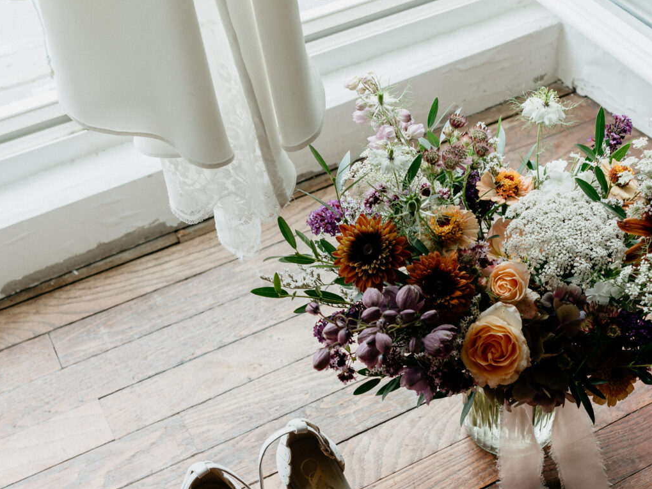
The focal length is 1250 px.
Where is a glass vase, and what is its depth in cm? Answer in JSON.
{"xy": [493, 422], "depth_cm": 124.0}
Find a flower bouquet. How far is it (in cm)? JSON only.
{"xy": [526, 260], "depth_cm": 105.6}
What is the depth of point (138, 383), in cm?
138.7
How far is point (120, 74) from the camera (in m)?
1.001
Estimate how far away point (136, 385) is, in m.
1.384
